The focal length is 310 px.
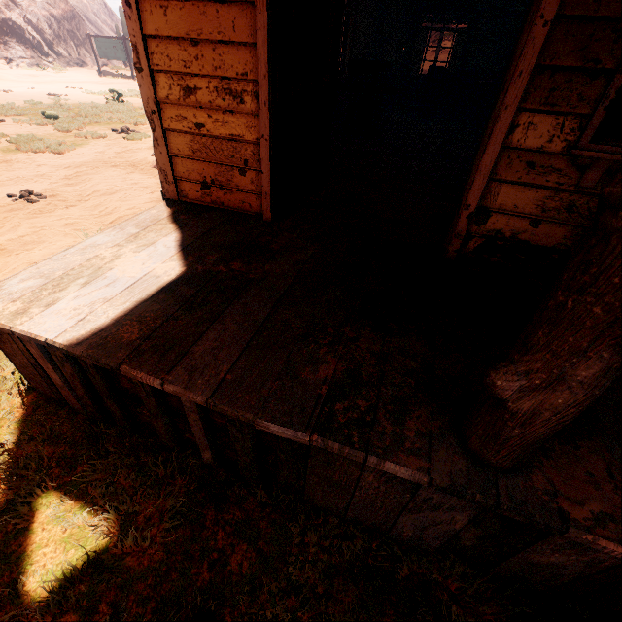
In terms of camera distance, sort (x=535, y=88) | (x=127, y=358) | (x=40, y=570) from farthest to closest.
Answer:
1. (x=535, y=88)
2. (x=40, y=570)
3. (x=127, y=358)

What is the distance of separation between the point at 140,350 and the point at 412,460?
1.42 m

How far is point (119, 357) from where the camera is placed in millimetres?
1587

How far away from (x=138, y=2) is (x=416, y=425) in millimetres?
3446

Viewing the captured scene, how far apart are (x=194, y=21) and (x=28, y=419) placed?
3194 millimetres

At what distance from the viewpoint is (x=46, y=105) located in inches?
460

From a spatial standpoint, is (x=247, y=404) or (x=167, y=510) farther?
(x=167, y=510)

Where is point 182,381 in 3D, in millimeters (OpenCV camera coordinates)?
(-626, 342, 1511)

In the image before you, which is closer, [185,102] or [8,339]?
[8,339]

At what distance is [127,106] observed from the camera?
495 inches

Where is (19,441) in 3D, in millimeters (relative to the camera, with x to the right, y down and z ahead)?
(-2016, 905, 2154)

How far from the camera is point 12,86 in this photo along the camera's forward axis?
1470cm

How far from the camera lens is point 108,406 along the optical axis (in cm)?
211

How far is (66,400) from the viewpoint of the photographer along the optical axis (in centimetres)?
242

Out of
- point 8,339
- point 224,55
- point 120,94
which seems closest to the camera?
point 8,339

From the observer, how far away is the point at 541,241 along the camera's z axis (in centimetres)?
236

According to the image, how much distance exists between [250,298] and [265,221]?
3.84ft

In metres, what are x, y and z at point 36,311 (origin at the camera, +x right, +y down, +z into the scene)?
(-1.61, 0.00, 1.82)

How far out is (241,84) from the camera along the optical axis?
2416 millimetres

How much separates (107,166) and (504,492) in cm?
892

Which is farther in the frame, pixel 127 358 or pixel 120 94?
pixel 120 94

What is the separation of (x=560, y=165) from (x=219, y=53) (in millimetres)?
2556

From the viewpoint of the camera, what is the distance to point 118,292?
6.54 ft
